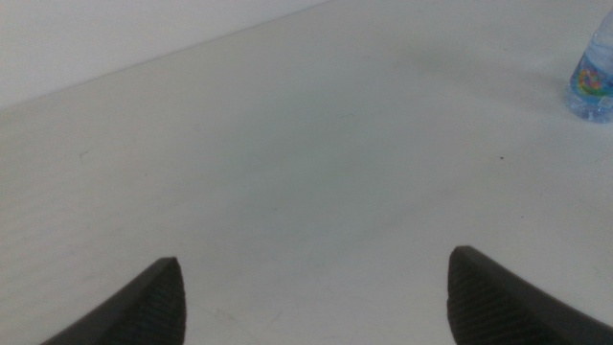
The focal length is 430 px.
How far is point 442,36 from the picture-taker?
58.9 centimetres

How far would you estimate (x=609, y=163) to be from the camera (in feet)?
1.363

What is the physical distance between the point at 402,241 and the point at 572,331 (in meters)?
0.301

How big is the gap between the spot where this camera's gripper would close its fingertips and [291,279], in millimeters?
242

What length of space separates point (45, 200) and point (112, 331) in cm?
40.6

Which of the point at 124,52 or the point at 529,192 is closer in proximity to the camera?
the point at 529,192

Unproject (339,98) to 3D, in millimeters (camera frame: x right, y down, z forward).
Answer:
(39, -87, 512)

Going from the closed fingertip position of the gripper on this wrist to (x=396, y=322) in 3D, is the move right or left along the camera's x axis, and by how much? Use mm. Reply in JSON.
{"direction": "right", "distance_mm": 63}

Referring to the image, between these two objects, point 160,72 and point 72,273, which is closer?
point 72,273

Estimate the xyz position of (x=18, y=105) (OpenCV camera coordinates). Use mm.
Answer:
(-345, -79, 522)

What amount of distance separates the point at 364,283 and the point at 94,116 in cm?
36.6

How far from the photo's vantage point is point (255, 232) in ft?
1.271

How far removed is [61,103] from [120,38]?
105 millimetres

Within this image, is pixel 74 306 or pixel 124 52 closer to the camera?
pixel 74 306

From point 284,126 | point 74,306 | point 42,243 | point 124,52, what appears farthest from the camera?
point 124,52

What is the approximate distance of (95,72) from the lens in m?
0.538

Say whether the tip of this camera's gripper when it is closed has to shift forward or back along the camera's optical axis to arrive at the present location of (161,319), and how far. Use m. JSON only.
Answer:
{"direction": "back", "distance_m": 0.019}

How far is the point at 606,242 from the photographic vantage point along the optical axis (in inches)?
14.15

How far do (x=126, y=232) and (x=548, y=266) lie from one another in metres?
0.359

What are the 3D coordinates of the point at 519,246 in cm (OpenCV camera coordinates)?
(17.6, 6.2, 36.1)

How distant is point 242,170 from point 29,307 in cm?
21.3

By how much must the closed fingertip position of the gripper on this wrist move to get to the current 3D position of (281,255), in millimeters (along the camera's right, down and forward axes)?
(-26, 40, 250)

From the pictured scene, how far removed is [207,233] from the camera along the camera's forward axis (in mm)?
389

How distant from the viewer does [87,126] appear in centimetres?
49.6

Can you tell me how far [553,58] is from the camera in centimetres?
53.8

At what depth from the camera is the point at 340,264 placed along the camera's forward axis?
0.361m

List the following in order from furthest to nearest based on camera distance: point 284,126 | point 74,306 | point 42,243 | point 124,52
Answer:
point 124,52 > point 284,126 > point 42,243 > point 74,306
